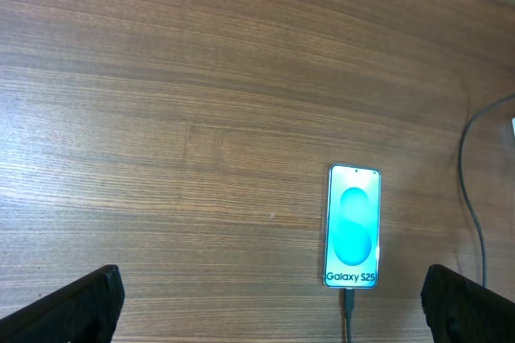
**how much do we shift the wrist sideways to center the fingers on the phone near (354,189)**
0.097 metres right

**Report the distance the phone near (354,189) lies ahead of the fingertips along the gripper's heading.**
About 0.264 metres

